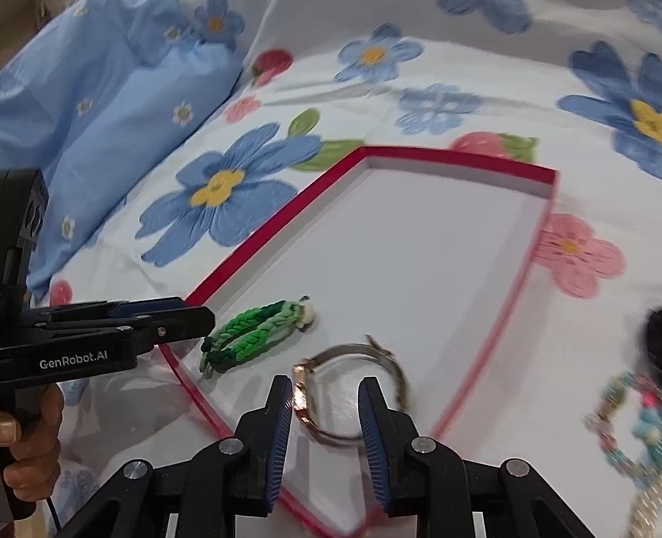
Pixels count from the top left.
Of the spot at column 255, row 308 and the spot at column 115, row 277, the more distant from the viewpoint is the spot at column 115, row 277.
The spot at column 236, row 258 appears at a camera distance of 27.2 centimeters.
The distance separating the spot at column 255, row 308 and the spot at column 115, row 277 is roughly 24.9 centimeters.
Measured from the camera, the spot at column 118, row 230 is 44.1 centimeters away.
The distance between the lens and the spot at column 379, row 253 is 24.6 centimeters.
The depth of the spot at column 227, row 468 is 6.5 centimeters.
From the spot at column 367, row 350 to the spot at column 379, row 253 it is 9.0 centimeters.
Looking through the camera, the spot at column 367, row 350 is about 17.9 centimeters away.
